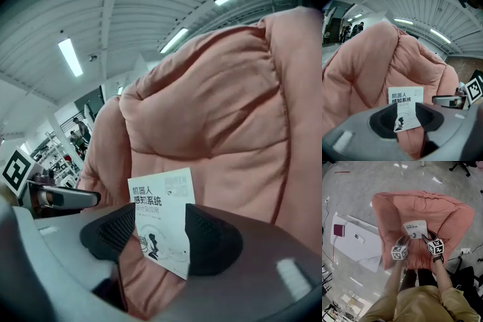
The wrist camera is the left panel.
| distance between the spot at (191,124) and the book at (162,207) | 17.9 cm |
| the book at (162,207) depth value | 20.1 cm |
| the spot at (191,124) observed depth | 12.9 cm |
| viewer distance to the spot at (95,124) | 28.0 cm |
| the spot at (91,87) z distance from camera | 243.6 cm |
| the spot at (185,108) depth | 12.6 cm |
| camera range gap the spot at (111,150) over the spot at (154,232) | 6.7 cm |
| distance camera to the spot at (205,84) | 9.6 cm |
